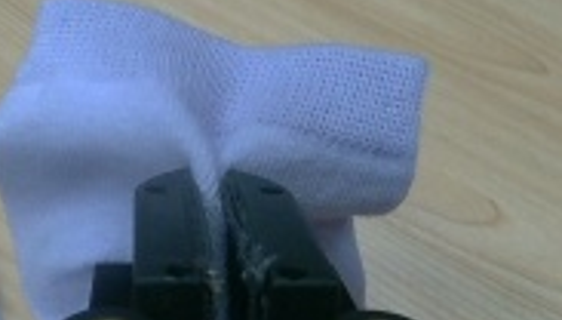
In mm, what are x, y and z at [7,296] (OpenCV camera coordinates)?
(-89, 45, 205)

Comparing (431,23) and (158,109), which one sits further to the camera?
(431,23)

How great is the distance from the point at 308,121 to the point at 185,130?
1.9 centimetres

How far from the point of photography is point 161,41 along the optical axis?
99 mm

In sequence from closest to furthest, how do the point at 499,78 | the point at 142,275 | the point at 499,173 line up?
the point at 142,275 → the point at 499,173 → the point at 499,78

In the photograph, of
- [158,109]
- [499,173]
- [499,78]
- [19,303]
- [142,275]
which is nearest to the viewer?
[142,275]

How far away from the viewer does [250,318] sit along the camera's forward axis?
0.254 ft

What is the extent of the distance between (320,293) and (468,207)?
0.542 ft

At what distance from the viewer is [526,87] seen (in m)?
0.260

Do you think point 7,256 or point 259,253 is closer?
point 259,253

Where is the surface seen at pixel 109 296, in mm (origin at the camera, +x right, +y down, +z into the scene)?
(-21, 17, 79)

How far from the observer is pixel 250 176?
10.0cm

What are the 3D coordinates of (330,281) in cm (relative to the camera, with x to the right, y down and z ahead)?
(0.5, 1.4, 7.7)

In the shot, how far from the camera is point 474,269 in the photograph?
0.723 ft

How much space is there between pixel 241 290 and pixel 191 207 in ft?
0.050

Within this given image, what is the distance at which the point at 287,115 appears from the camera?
0.338ft

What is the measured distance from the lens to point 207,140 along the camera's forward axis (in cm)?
10.0

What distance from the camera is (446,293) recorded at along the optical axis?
21.6 centimetres

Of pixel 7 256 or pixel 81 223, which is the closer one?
pixel 81 223

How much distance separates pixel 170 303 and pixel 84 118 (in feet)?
0.109

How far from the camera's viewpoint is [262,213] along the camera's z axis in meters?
0.090

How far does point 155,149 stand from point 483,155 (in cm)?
17.0

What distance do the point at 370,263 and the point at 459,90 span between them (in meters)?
0.077
